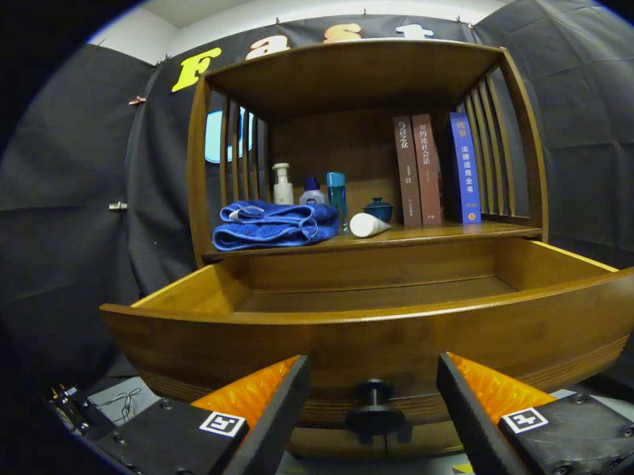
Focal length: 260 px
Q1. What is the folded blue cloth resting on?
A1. The wooden shelf.

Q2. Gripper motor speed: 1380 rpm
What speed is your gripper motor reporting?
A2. 1380 rpm

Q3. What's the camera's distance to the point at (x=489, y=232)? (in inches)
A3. 12.3 inches

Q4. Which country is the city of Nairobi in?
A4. Nairobi is in Kenya.

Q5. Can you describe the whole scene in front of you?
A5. A wooden shelf unit with an open, empty drawer stands in front of black cloth hangings with colourful letters on them. On the shelf are folded blue towels, some bottles, a white tube, a small dark teal lidded pot and three thick books. Your two gripper fingers, with orange pads and black-and-white markers, reach in from the bottom of the view.

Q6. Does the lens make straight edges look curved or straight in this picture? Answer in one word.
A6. Curved

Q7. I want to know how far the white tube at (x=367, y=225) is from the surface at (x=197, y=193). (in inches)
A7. 11.1 inches

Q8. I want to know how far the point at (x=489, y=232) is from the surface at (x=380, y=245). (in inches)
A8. 6.3 inches

